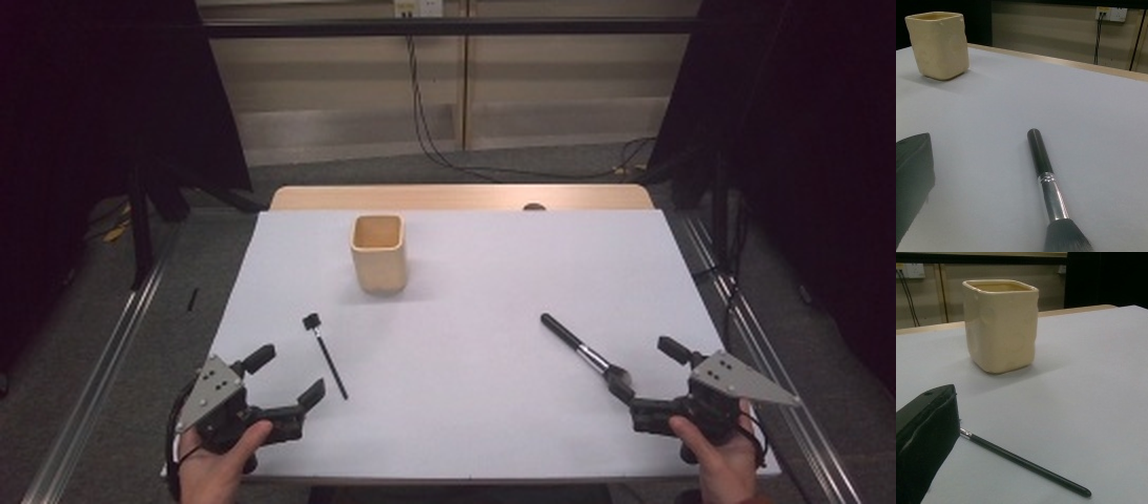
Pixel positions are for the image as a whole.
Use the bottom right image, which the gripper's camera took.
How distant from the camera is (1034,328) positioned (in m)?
0.304

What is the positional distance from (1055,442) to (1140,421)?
0.104 m

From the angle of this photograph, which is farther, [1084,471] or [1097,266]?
[1097,266]

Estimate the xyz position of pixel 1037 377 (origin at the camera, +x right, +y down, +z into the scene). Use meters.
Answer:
(0.022, -0.001, 0.316)

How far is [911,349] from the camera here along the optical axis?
0.376 m

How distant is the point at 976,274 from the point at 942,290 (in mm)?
243

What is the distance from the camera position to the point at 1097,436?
0.736 ft

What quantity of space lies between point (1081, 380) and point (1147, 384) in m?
0.095

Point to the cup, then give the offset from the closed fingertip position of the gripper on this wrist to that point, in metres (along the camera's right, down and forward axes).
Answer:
(1000, 325), offset (-0.045, -0.070, 0.163)

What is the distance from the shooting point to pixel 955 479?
0.602 feet

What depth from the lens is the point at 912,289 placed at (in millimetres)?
1336

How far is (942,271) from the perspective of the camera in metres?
1.395

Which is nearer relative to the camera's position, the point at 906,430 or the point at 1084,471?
the point at 906,430

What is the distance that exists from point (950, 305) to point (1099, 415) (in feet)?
4.795

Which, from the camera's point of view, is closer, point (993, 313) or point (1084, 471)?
point (1084, 471)

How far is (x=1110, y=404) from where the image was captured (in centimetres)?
26.8

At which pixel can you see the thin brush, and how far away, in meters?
[1023,462], 0.194 meters

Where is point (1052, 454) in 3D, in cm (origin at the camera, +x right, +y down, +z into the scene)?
(2.8, 6.9, 20.5)

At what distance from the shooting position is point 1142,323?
54.4 centimetres
